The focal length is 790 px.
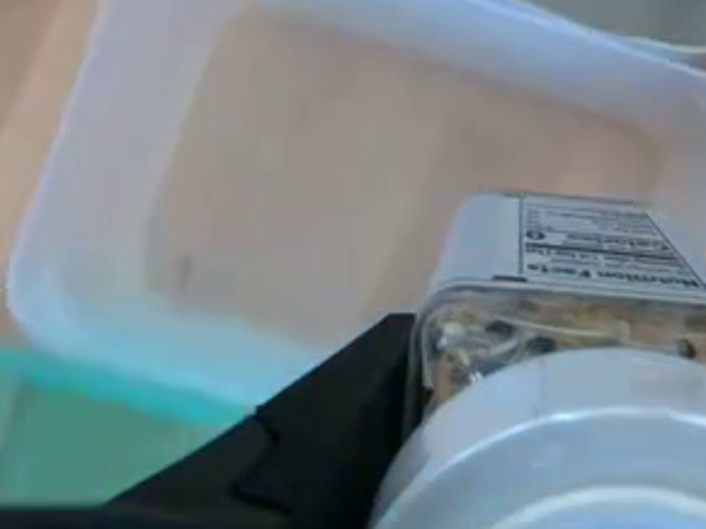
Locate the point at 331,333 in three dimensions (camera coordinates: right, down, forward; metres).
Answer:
(-0.006, 0.024, 0.285)

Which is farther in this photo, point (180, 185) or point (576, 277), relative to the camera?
point (180, 185)

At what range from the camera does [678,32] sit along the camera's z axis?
0.27m

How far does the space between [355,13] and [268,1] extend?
1.36 inches

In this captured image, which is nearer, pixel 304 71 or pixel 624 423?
pixel 624 423

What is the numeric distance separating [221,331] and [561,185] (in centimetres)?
12.9

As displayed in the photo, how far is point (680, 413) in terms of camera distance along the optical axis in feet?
0.20

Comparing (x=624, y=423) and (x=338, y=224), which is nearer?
(x=624, y=423)

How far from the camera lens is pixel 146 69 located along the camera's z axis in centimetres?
29.1

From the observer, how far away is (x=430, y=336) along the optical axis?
86mm

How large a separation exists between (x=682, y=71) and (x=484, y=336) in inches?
6.16

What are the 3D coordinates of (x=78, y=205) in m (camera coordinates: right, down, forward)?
(-0.092, -0.021, 0.293)

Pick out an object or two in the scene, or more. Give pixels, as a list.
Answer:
- jar [576, 331]

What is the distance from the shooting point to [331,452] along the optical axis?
0.07 m

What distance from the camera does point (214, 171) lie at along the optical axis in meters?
0.29

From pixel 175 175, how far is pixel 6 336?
0.08 meters

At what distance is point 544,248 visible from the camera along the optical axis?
0.10 meters

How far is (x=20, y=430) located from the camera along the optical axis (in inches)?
11.66
